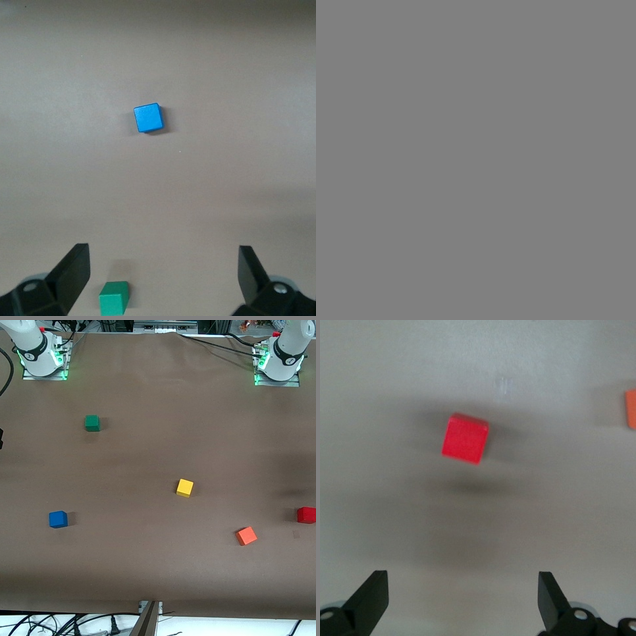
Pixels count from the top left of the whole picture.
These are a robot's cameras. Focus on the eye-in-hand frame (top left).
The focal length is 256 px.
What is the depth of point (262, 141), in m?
0.55
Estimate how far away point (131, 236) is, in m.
0.58
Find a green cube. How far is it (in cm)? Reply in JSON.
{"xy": [114, 297], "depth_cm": 55.2}
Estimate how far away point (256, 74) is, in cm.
54.0
